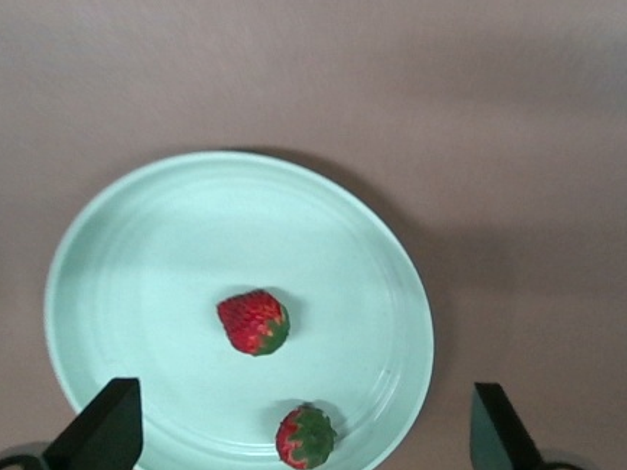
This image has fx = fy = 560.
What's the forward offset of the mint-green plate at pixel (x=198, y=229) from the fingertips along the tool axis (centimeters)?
12.9 centimeters
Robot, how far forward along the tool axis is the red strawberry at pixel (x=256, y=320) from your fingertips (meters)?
0.110 meters
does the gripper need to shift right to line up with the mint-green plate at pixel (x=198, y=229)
no
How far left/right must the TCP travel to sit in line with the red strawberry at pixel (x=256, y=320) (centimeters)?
left 3.2 centimeters
